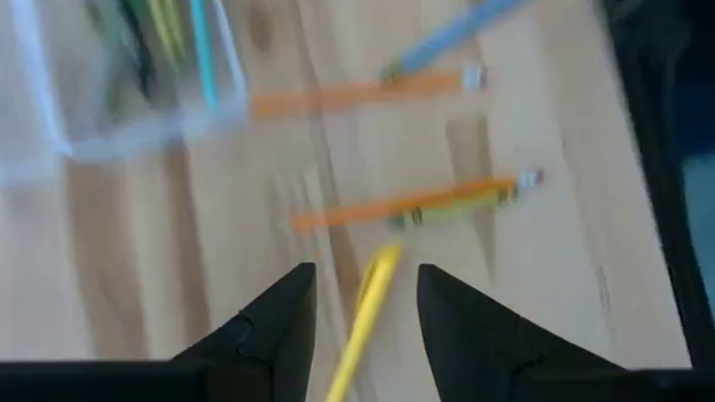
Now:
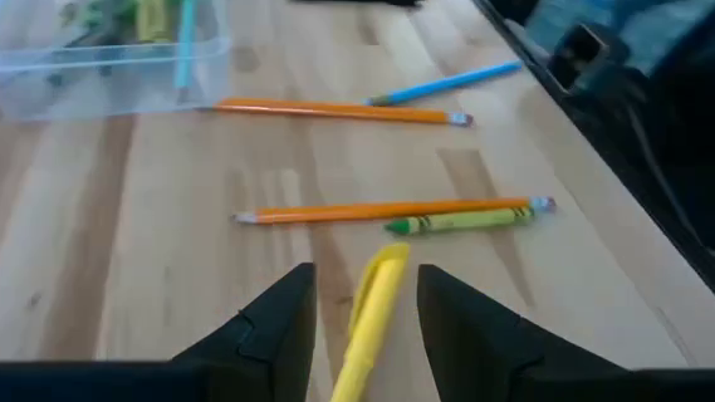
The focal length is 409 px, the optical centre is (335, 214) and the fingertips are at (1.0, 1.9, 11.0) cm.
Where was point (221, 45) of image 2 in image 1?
[237, 85]
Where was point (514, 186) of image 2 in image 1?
[510, 154]
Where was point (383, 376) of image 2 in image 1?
[383, 341]
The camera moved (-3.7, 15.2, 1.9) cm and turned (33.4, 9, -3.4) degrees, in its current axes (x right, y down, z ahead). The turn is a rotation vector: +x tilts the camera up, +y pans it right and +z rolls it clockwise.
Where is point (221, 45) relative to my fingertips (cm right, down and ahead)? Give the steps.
Match in image 1: (237, 85)
Lens distortion: small
Without the rotation = (237, 85) rotated by (-33.4, -9, 3.4) degrees = (167, 323)
Disparity in y = 323 − 45 = 278 px
Pixels from centre = 323 − 214 = 109 px
Depth = (focal length × move down − pixels from centre × move ahead) / disparity = (409 × 15.2 − 109 × 1.9) / 278 = (6216.8 − 207.1) / 278 = 6009.7 / 278 = 21.6 cm
Right of the camera = (x − centre x) × depth / focal length = (221 − 335) × 21.6 / 409 = -6.0 cm
Down from the camera = (y − centre y) × depth / focal length = (45 − 214) × 21.6 / 409 = -8.9 cm
From the fingertips = (right, down, depth) − fingertips = (-6.0, -8.9, 21.6) − (1.0, 1.9, 11.0) = (-7.0, -10.8, 10.6) cm
Is that point where the fingertips would close? no
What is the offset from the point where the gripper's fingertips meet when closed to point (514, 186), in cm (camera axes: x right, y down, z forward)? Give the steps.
Match in image 1: (510, 154)
Lens distortion: small
Without the rotation = (510, 154) rotated by (-33.4, -9, 3.4) degrees = (445, 412)
Disparity in y = 412 − 186 = 226 px
Pixels from centre = 412 − 214 = 198 px
Depth = (focal length × move down − pixels from centre × move ahead) / disparity = (409 × 15.2 − 198 × 1.9) / 226 = (6216.8 − 376.2) / 226 = 5840.6 / 226 = 25.8 cm
Right of the camera = (x − centre x) × depth / focal length = (514 − 335) × 25.8 / 409 = 11.3 cm
Down from the camera = (y − centre y) × depth / focal length = (186 − 214) × 25.8 / 409 = -1.8 cm
From the fingertips = (right, down, depth) − fingertips = (11.3, -1.8, 25.8) − (1.0, 1.9, 11.0) = (10.3, -3.7, 14.8) cm
Is that point where the fingertips would close? no
